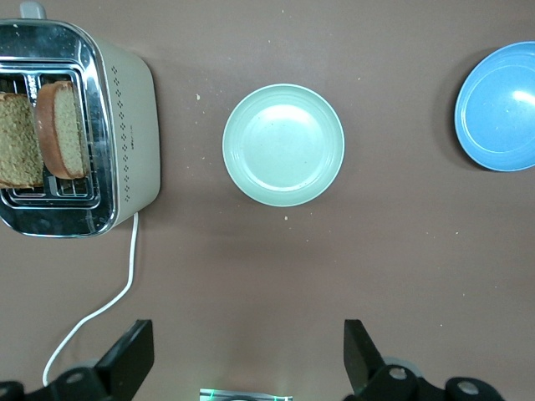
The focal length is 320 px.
Distance the end effector must still advance to draw level with the mint-green plate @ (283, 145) (centimeters)? Reply in plain English.
Answer: I'd say 40 cm.
pointing at the mint-green plate: required horizontal and vertical move
[centimeters] Reply in plain English.
Answer: 3 cm right and 13 cm up in the tool frame.
I need the distance between the fingertips and the beige toaster. [centimeters] Reply in plain English.
Answer: Looks like 35 cm.
